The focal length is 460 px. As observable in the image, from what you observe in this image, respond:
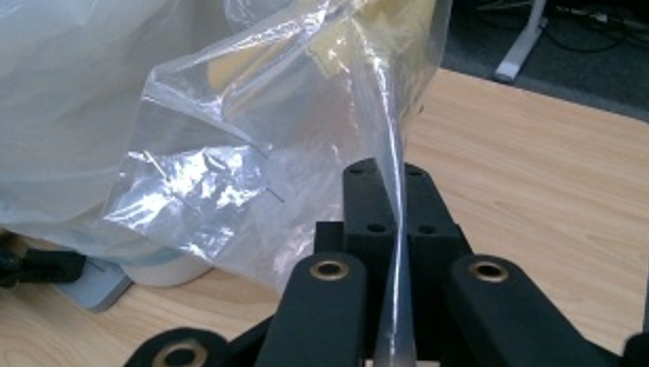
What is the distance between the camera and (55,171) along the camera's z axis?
0.764ft

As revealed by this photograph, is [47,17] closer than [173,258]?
Yes

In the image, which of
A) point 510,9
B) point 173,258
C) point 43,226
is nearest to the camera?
point 43,226

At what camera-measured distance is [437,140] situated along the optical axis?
444 millimetres

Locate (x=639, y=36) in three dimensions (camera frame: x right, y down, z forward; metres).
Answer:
(1.226, -0.570, 1.714)

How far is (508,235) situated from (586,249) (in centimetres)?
6.0

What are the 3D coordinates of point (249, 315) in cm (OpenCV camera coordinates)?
(-5.3, 9.4, 33.0)

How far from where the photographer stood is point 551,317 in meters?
0.060

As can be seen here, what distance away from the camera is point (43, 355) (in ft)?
1.051

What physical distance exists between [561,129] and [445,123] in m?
0.114

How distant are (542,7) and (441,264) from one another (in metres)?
1.846

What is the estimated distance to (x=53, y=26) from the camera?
0.177 metres

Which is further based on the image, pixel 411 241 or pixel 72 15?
pixel 72 15

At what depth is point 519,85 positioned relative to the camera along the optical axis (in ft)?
5.055

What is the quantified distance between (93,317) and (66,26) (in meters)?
0.233

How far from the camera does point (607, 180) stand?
39.5 centimetres

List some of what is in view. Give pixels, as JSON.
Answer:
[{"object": "film", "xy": [287, 142]}]

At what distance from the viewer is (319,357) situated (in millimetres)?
55
